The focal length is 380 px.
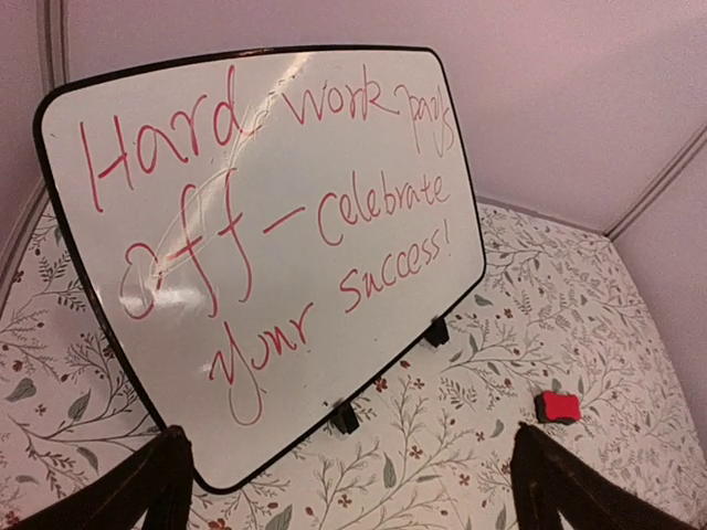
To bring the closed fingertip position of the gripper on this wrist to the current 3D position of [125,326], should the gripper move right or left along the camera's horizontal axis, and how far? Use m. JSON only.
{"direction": "left", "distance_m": 0.133}

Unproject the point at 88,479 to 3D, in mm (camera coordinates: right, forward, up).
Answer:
(-209, 216, -176)

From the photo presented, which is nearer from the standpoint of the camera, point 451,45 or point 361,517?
point 361,517

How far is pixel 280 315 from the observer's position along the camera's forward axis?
0.880 ft

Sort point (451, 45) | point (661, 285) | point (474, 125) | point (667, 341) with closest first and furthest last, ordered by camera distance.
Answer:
point (451, 45) → point (474, 125) → point (667, 341) → point (661, 285)

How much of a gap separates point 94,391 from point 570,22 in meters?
0.723

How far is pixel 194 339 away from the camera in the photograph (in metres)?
0.224

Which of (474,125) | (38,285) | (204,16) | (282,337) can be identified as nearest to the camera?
(282,337)

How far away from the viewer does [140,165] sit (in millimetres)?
195

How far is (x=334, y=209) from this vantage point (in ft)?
0.980

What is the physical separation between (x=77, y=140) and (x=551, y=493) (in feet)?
0.836

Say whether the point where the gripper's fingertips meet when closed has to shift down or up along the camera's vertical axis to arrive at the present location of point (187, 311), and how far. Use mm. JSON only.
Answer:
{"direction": "up", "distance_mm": 19}

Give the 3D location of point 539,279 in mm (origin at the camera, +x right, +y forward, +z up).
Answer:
(313, 570, -32)

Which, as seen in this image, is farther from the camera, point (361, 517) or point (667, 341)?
point (667, 341)

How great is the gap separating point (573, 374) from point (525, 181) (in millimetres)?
371

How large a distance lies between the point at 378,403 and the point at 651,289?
0.787 m

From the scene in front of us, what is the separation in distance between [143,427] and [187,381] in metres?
0.101

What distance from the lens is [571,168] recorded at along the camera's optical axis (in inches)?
25.18

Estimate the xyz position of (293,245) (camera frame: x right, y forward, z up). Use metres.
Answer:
(-0.042, 0.274, 0.011)

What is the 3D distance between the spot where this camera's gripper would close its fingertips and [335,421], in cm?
23.7

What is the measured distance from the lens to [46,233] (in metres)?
0.326

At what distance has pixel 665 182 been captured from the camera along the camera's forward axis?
0.667 meters

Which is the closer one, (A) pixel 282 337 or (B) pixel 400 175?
(A) pixel 282 337

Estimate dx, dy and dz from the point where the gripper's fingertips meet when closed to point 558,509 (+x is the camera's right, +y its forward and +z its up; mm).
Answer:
(52, -23, -11)

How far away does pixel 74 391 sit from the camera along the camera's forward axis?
9.97 inches

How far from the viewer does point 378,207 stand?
1.094ft

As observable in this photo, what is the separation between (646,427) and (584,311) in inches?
9.41
